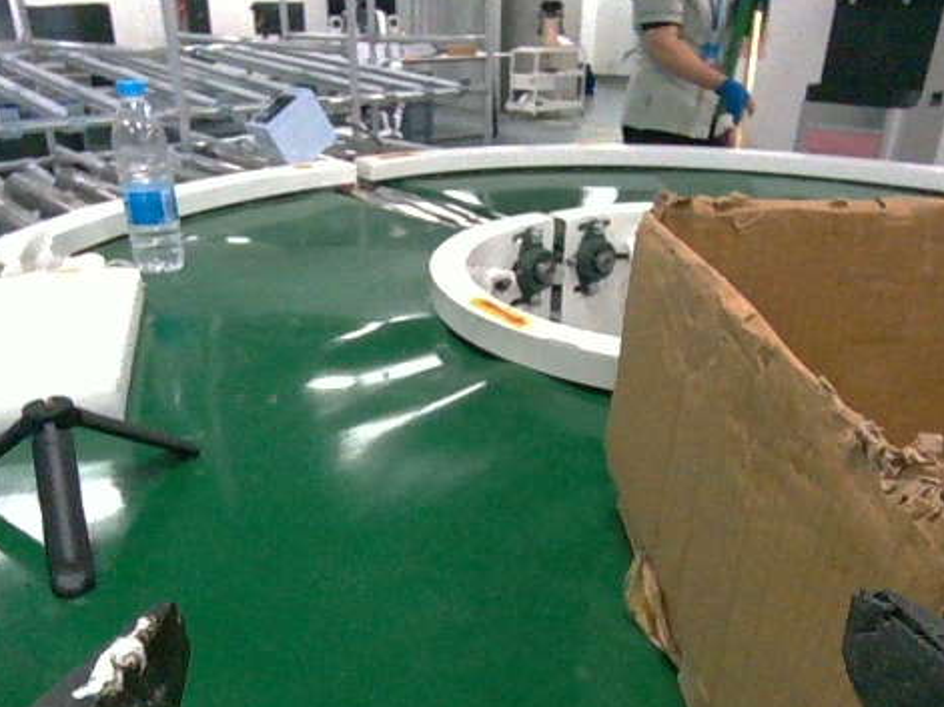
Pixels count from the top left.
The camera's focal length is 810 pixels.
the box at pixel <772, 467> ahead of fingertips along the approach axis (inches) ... 6
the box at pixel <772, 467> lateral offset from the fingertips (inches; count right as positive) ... +4
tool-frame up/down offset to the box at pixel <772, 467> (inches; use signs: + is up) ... -3
